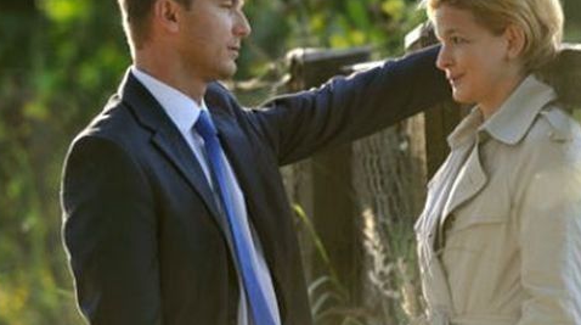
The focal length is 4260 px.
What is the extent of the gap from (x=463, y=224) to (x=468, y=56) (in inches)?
12.1

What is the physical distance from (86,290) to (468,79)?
1.13m

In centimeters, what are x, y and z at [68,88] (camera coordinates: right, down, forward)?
(-131, -44, 2522)

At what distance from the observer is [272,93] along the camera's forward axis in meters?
12.7

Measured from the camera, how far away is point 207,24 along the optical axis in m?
8.81

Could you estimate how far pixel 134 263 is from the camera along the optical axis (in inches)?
328

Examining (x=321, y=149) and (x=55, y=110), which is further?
(x=55, y=110)

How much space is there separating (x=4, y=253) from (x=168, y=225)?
11.7m

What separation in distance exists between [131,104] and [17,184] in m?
11.1

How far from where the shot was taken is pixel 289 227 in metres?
9.17

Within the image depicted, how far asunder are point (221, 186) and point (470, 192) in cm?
125

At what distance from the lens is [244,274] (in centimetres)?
875

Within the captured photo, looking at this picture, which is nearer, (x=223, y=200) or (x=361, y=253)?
(x=223, y=200)

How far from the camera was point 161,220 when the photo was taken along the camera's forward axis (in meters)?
8.61

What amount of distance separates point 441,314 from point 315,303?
11.8 ft

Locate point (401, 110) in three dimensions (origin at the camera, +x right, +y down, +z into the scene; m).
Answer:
(0.25, -0.12, 9.40)

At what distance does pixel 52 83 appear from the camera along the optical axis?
24796mm

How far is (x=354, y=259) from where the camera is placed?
452 inches

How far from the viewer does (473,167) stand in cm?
775

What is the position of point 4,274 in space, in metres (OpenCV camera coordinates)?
(-1.34, 0.52, 19.91)

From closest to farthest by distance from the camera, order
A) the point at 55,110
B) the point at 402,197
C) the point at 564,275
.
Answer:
1. the point at 564,275
2. the point at 402,197
3. the point at 55,110

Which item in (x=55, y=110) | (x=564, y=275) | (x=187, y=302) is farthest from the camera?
(x=55, y=110)
